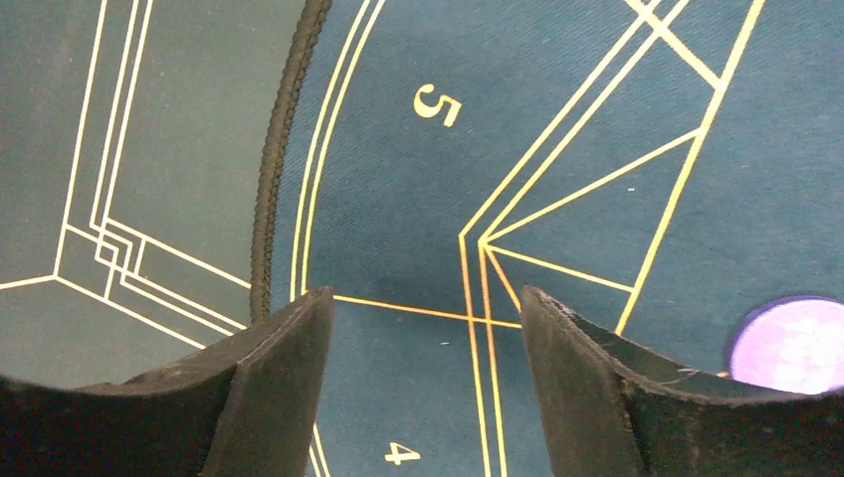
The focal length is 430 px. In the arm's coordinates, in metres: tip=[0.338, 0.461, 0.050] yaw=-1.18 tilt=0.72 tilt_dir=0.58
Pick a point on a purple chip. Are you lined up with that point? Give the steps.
Purple chip: pixel (786, 358)
Where the gripper would land, going straight down: (436, 302)
Error right in the picture ≈ 0.130 m
Error up in the picture ≈ -0.017 m
Picture right, in the arm's axes = (cos(yaw), sin(yaw)) = (cos(-1.18), sin(-1.18)) = (0.381, -0.925)
Picture up, in the arm's axes = (-sin(yaw), cos(yaw)) = (0.925, 0.381)
Move = error right × picture right + error up × picture up = 0.130 × (0.381, -0.925) + (-0.017) × (0.925, 0.381) = (0.034, -0.127) m
Target = tip + move = (0.338, 0.461) + (0.034, -0.127) = (0.372, 0.334) m
Length of the move = √(0.034² + (-0.127)²) = 0.131 m
Lined up (within 0.02 m)? 0.131 ≥ 0.02, so no
